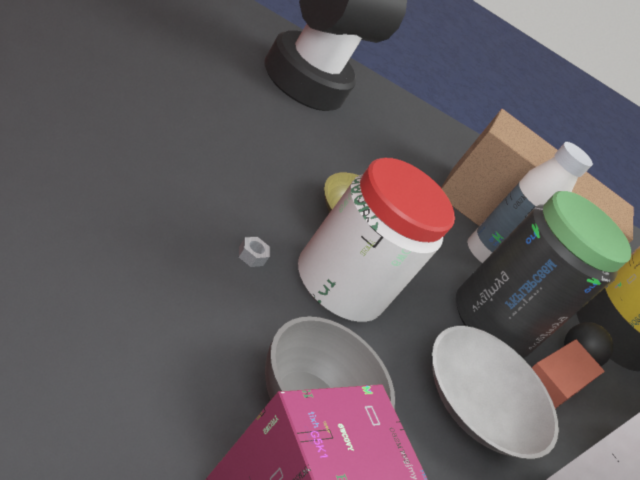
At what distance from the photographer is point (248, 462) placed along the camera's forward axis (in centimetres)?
33.7

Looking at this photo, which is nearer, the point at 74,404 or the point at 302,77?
the point at 74,404

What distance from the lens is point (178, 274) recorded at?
1.550 ft

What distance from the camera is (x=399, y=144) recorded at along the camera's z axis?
76.8 centimetres

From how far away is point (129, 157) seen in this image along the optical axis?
20.83 inches

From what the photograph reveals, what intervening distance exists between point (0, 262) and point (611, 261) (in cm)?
40.7

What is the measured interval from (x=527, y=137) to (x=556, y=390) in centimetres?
27.7

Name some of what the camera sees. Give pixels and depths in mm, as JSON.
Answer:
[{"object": "jar", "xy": [543, 272], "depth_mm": 537}, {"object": "ball", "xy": [592, 340], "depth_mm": 616}]

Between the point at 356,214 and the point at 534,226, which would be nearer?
the point at 356,214

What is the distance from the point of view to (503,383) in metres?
0.556

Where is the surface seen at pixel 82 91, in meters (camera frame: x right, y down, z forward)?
(-0.182, -0.114, 0.555)

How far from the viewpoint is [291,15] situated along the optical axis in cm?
303.2

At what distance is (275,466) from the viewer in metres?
0.320

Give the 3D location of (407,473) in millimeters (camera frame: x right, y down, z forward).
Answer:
(39, 105, 326)

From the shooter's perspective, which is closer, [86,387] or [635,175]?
[86,387]

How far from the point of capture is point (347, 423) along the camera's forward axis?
329 millimetres

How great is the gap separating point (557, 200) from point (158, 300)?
0.300 metres

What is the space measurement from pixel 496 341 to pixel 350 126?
0.933ft
